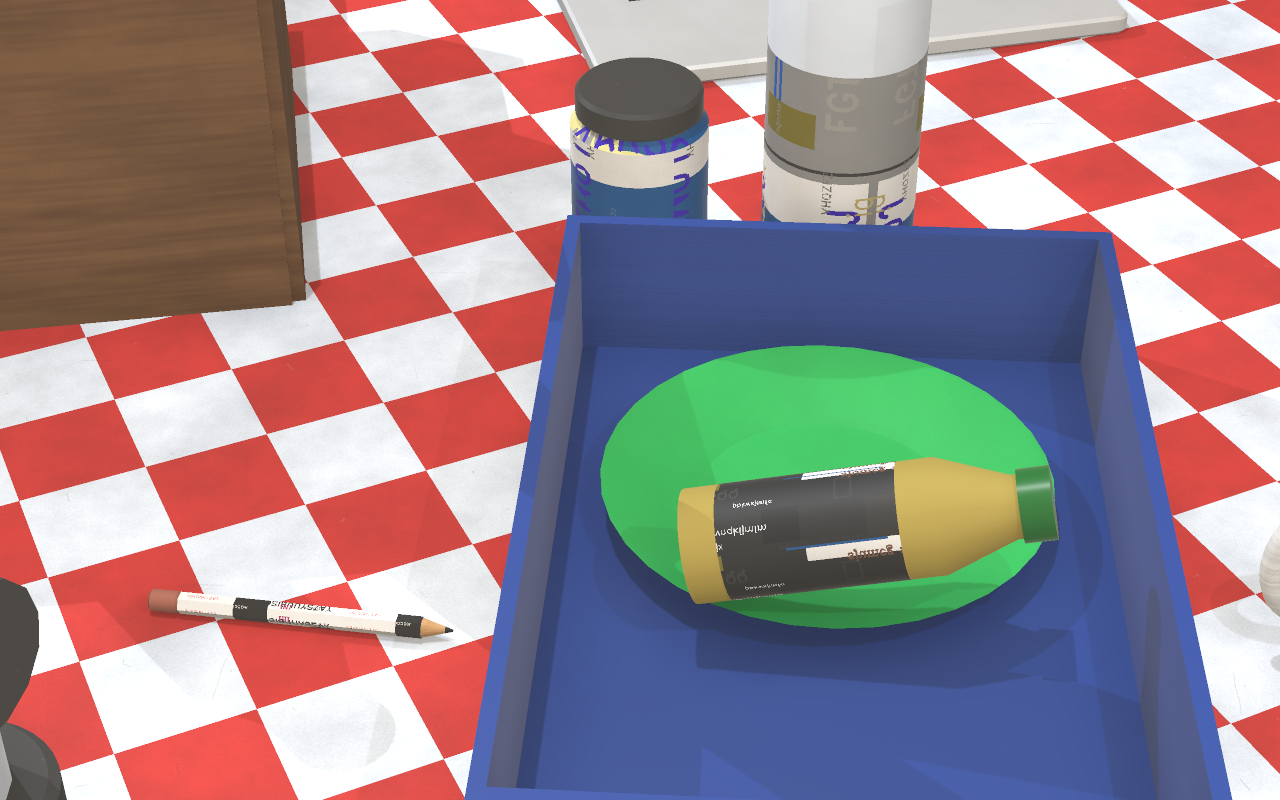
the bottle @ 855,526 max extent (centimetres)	14.9
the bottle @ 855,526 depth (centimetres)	83.7
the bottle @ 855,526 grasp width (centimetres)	4.7
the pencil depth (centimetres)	89.8
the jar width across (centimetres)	6.9
